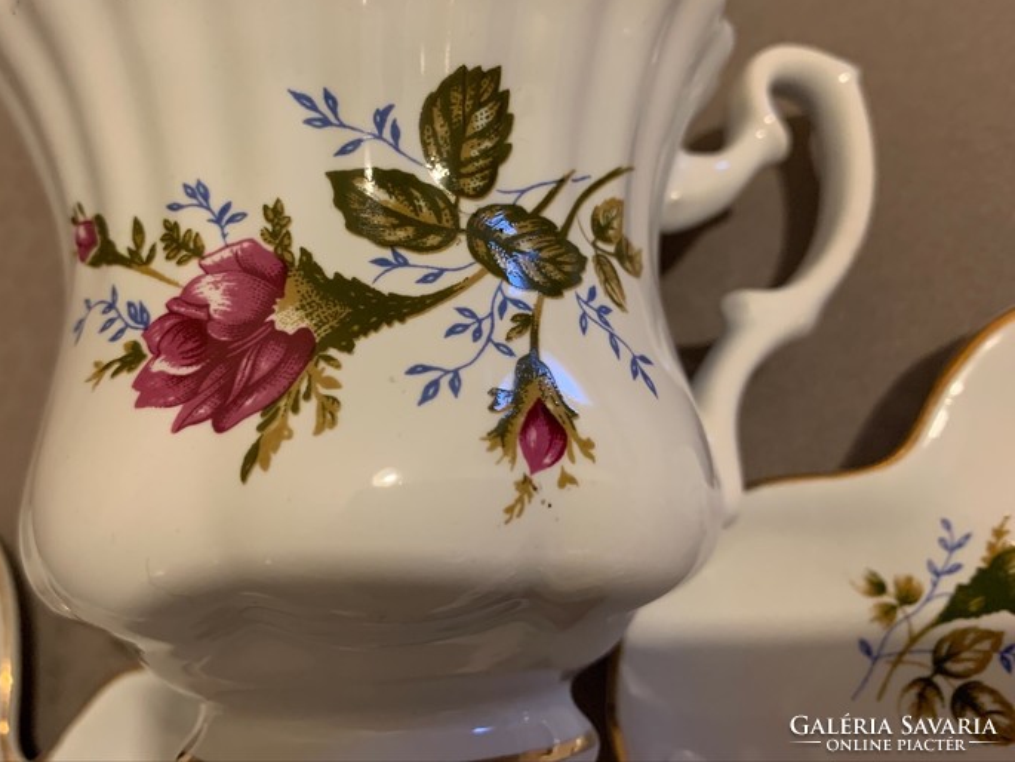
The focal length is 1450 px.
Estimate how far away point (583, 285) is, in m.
0.137
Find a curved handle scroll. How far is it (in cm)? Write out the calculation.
Pixel: (832, 229)
Edges: (729, 518), (814, 51)
Size in the image = sqrt((814 - 729)^2 + (518 - 51)^2) = 475 px
True size: about 5.3 cm
Distance from the camera = focal length * true size / size in the image = 1450 * 5.3 / 475 = 16.2 cm
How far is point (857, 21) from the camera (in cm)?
19.4
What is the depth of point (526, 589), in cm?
12.6
